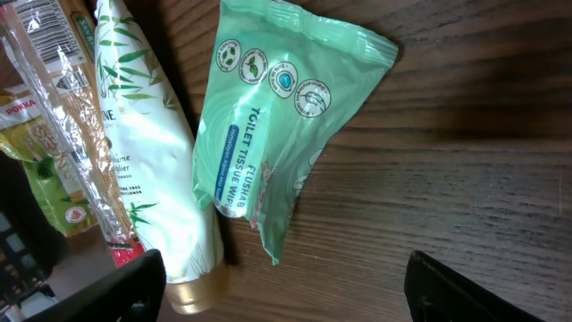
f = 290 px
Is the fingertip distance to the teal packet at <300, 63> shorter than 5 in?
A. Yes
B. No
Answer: A.
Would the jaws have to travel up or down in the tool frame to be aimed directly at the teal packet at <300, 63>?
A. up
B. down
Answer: A.
